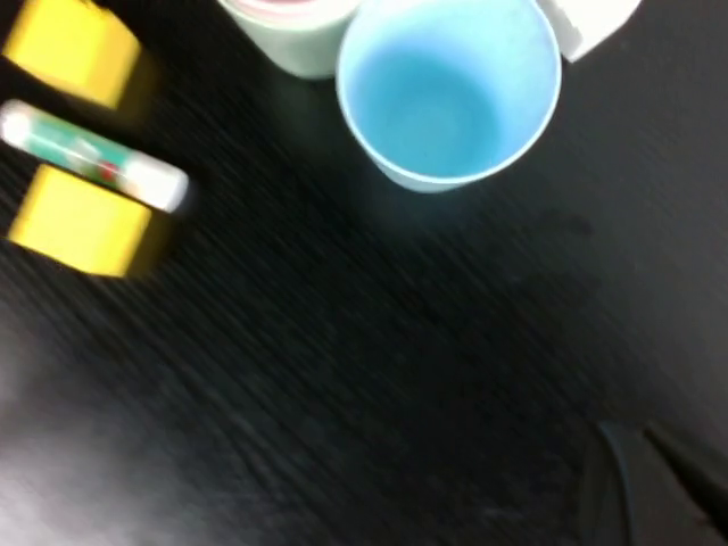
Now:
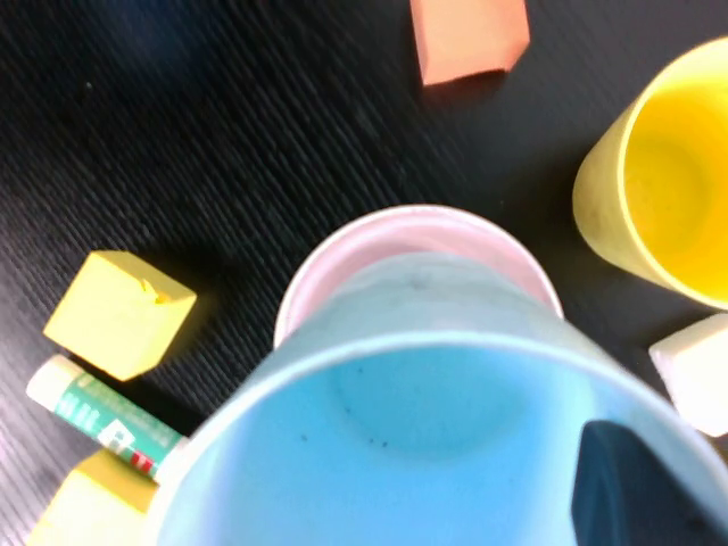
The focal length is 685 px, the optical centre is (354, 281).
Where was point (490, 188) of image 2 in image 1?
out of view
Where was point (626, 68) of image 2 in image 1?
out of view
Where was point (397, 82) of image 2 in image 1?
out of view
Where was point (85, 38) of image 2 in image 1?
out of view
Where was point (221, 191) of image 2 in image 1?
out of view
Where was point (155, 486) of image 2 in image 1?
[126, 199]
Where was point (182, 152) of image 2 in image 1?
out of view
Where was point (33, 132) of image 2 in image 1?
out of view
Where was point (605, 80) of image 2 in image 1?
out of view
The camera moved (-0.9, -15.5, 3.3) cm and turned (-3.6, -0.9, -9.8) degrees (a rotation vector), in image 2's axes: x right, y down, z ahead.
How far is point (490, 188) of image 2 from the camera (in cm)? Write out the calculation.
Match in image 1: out of view, so can't triangulate
Estimated depth ≈ 27.5 cm
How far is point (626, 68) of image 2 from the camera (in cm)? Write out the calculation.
Match in image 1: out of view, so can't triangulate
Estimated depth ≈ 27.2 cm
